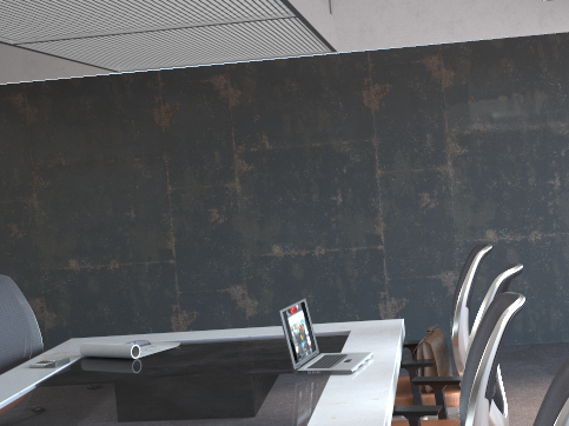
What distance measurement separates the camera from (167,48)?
560 cm

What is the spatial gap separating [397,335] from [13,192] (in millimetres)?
5015

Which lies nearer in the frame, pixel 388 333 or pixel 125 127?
pixel 388 333

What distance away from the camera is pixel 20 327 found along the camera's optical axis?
5.81 meters

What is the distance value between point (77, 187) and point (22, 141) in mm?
627

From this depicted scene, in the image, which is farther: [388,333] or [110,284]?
[110,284]

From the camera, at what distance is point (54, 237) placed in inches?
361

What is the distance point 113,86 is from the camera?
9011 mm

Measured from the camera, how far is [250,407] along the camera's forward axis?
3935mm

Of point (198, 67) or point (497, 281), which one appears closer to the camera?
point (497, 281)

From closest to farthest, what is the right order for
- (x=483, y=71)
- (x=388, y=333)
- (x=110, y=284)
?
(x=388, y=333) < (x=483, y=71) < (x=110, y=284)

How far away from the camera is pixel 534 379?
24.0ft

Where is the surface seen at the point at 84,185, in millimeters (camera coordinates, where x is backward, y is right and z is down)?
(-9099, -1737, -241)

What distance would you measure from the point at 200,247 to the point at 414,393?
164 inches

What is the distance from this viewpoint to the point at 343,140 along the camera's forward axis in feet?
28.7

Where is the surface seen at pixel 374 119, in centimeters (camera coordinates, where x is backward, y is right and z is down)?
(-871, 75, -78)

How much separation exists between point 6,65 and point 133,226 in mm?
1798

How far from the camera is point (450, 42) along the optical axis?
858 centimetres

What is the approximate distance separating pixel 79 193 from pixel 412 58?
309cm

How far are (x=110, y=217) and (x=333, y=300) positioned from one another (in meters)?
2.07

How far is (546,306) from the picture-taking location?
28.2 ft

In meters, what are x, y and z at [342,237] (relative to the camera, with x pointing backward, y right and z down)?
(-8.80, 0.49, 0.20)

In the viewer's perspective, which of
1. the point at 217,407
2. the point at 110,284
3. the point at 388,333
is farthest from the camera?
the point at 110,284
